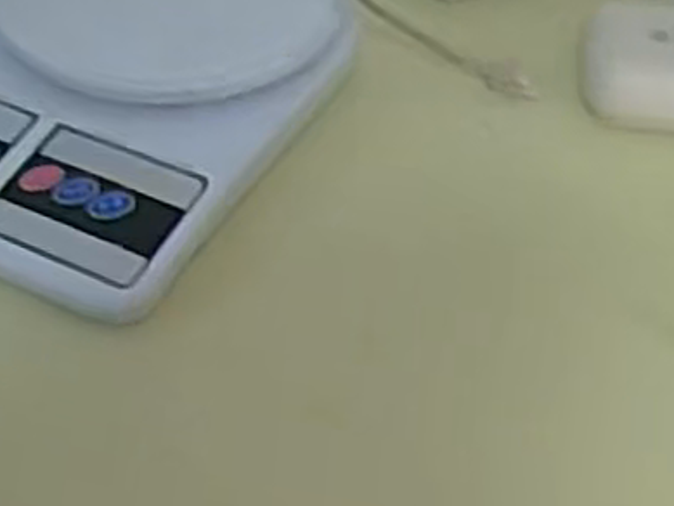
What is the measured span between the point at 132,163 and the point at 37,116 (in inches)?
1.90

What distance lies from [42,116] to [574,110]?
0.210 meters

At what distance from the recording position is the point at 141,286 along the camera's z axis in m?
0.434

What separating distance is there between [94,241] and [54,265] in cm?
1.7

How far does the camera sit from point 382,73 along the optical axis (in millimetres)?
523

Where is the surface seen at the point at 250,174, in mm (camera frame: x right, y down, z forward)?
(-32, -29, 479)

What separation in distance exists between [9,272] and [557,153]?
0.708 ft

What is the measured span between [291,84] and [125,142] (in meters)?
0.074

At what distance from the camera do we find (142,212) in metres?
0.453

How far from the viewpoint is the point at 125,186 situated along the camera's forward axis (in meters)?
0.460

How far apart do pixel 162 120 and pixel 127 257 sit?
0.233 ft

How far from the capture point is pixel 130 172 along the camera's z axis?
0.463 m

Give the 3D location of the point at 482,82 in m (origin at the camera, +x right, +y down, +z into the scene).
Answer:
(0.058, -0.069, 0.528)

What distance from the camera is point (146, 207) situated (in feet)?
1.490

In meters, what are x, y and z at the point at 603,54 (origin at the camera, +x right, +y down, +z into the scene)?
(0.105, -0.079, 0.523)

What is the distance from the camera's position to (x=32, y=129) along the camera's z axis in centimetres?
48.0

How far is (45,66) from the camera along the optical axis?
0.500 m

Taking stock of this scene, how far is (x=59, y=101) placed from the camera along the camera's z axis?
0.498 meters
